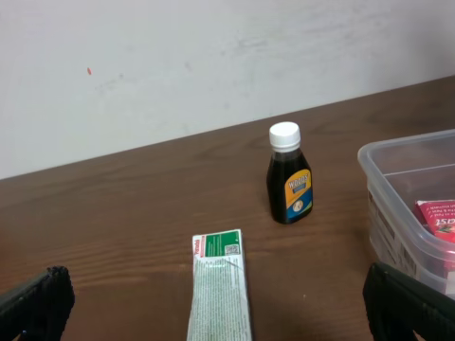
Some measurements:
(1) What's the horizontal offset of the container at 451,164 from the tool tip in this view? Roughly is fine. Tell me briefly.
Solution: Roughly 216 millimetres to the right for the container at 451,164.
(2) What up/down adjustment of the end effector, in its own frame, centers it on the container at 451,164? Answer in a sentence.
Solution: In the gripper's frame, the vertical correction needed to align with the container at 451,164 is 42 millimetres down.
